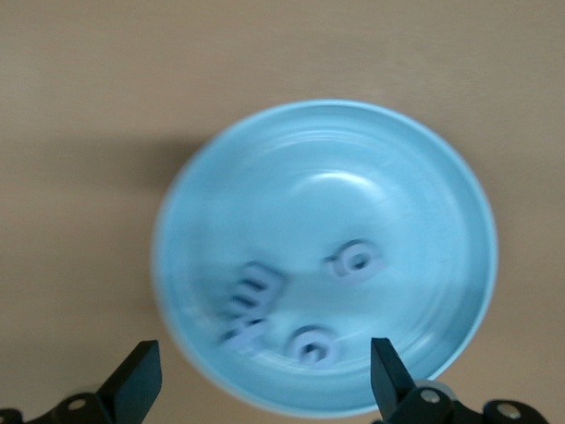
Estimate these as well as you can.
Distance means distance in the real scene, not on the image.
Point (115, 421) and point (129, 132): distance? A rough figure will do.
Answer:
approx. 6 in
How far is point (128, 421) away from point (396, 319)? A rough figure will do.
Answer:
approx. 7 in
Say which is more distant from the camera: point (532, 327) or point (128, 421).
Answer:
point (532, 327)
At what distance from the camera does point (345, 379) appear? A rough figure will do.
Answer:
approx. 9 in
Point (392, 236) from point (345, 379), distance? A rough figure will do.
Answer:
approx. 4 in
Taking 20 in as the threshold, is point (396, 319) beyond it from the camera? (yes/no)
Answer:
no
